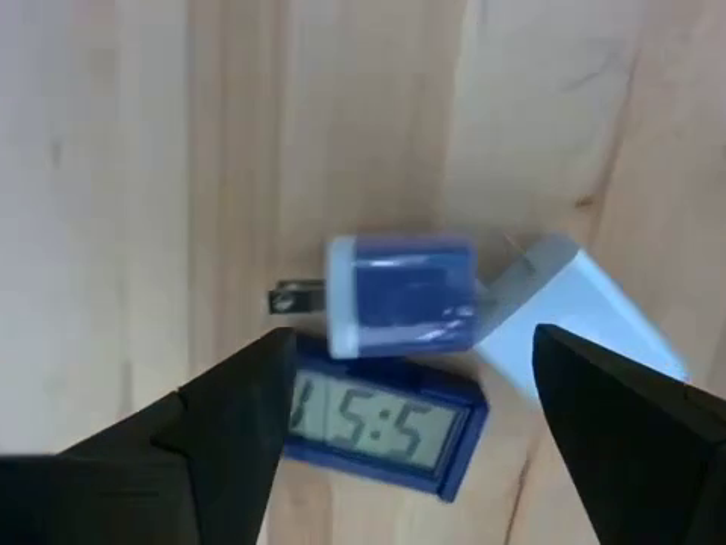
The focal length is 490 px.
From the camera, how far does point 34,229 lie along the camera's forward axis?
14.4 cm

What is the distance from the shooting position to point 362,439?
143 mm

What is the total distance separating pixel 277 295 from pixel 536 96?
0.088 m

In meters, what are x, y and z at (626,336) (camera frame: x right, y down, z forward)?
(0.066, 0.016, 0.121)

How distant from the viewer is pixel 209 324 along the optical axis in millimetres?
150

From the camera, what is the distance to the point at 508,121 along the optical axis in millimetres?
128

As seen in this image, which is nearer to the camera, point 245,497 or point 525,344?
point 245,497

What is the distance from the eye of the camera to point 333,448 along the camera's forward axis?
0.475ft

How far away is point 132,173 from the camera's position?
138 mm

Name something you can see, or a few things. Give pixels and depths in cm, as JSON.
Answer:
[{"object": "white block", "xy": [586, 309], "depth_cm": 11.9}]

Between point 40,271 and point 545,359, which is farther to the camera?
point 40,271

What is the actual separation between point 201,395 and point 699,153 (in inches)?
5.35

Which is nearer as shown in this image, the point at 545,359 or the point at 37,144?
the point at 545,359

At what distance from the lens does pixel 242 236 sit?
142 millimetres

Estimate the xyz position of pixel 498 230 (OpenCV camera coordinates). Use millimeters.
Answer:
(38, -12, 137)

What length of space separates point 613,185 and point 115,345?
154 mm

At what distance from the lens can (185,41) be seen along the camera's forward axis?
0.127m
